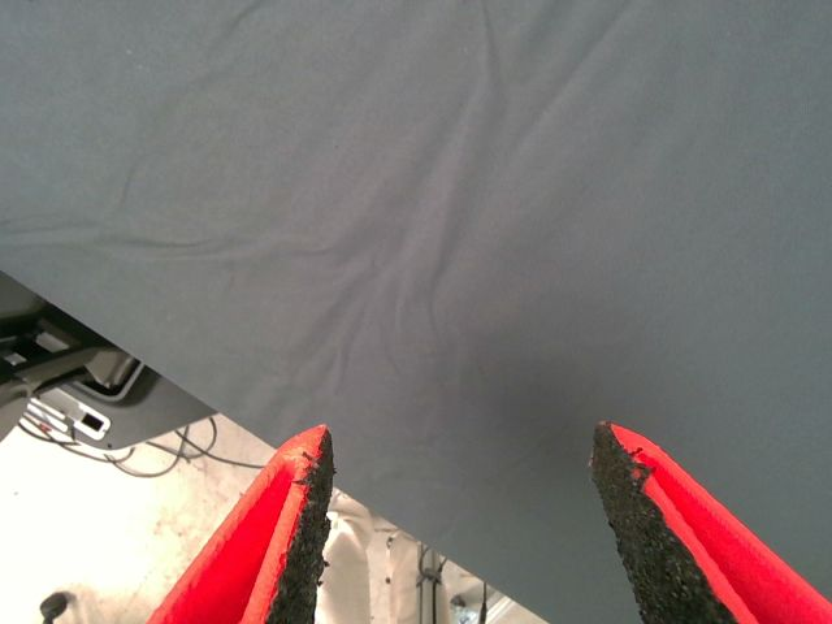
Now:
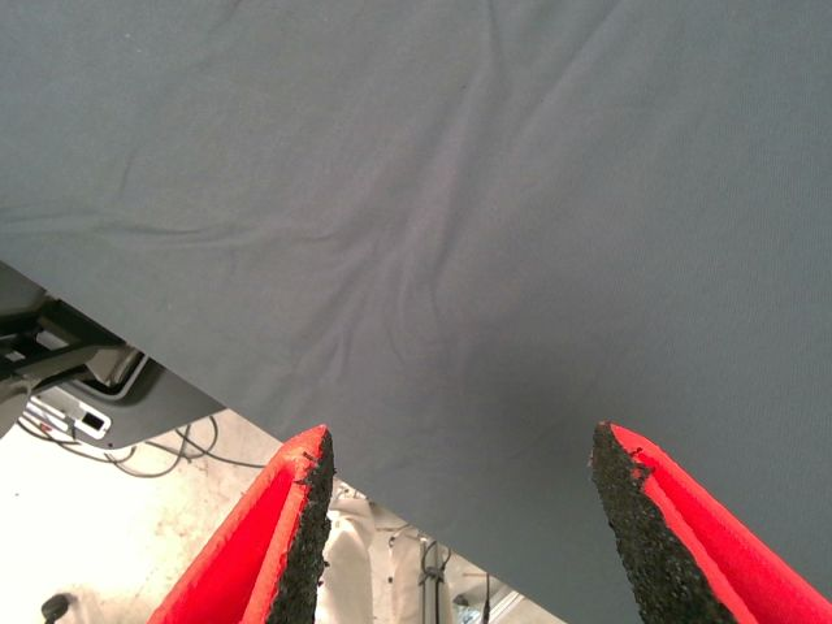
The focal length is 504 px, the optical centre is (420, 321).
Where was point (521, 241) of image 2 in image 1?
[518, 256]
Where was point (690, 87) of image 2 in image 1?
[686, 106]
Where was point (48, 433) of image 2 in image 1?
[48, 433]
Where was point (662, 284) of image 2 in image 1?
[656, 298]
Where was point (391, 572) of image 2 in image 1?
[389, 573]
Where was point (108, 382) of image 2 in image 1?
[108, 384]
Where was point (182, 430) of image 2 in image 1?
[181, 431]
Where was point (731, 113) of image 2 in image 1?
[725, 132]
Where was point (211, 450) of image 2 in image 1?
[210, 450]
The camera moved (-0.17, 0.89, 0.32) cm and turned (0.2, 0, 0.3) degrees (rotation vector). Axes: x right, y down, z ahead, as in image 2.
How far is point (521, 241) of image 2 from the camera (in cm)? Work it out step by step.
Match in image 1: (518, 256)
Lens distortion: small
Corrected for the turn = (518, 256) rotated by (-0.2, 0, -0.3) degrees = (518, 257)
Parallax in y = 257 − 241 = 16 px
Pixels from centre = 257 − 321 = -64 px
Depth = (focal length × move down − pixels from centre × move ahead) ÷ parallax = (504 × 0.89 − (-64) × 0.32) ÷ 16 = (448.56 − (-20.48)) ÷ 16 = 469.04 ÷ 16 = 29.3 cm
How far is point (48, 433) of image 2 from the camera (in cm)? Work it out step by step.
Match in image 1: (48, 433)
Lens distortion: small
Corrected for the turn = (48, 433) rotated by (-0.2, 0, -0.3) degrees = (48, 437)
Parallax in y = 437 − 433 = 4 px, too small to triangulate
Estimated depth ≈ 105.0 cm
